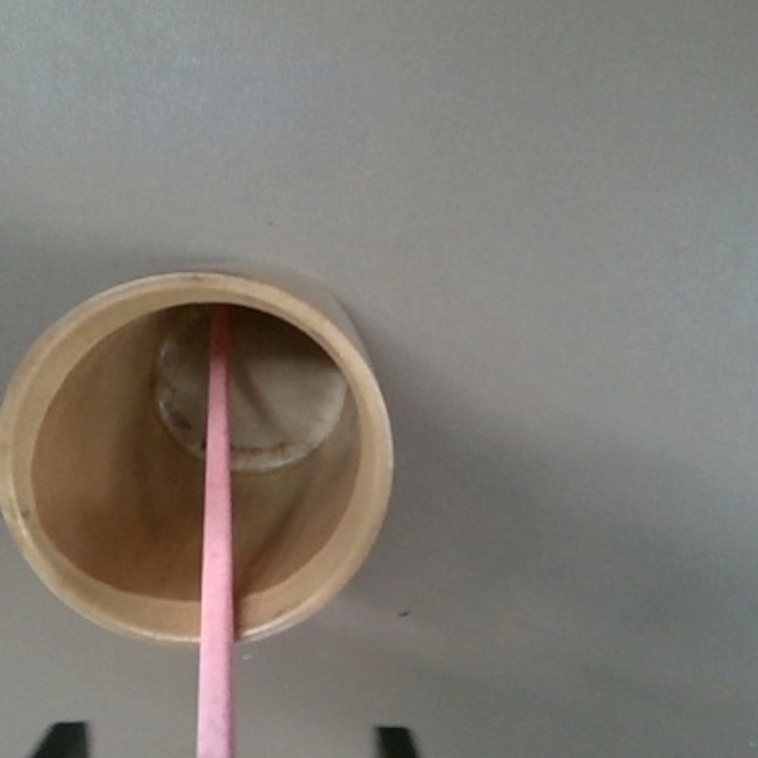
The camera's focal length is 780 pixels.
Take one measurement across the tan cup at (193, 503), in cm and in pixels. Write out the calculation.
Physical span: about 8.0 cm
Edge pixels: (193, 273), (193, 640)
Apparent span = 640 - 273 = 367 px
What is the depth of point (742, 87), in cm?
24.5
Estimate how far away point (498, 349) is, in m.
0.27
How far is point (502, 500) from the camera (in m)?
0.29
